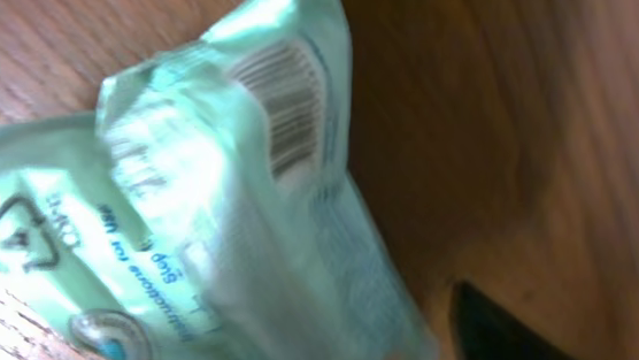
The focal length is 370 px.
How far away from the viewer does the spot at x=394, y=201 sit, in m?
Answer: Roughly 0.111 meters from the viewpoint.
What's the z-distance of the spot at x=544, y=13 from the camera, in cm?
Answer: Around 11.5 centimeters.
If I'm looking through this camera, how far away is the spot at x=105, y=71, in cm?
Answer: I'd say 8.2 centimeters.
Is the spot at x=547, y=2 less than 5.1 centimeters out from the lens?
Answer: no
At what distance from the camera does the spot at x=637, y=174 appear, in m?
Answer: Estimated at 0.144 meters.
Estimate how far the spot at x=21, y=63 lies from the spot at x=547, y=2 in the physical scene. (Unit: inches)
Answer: Roughly 5.6 inches in a straight line.
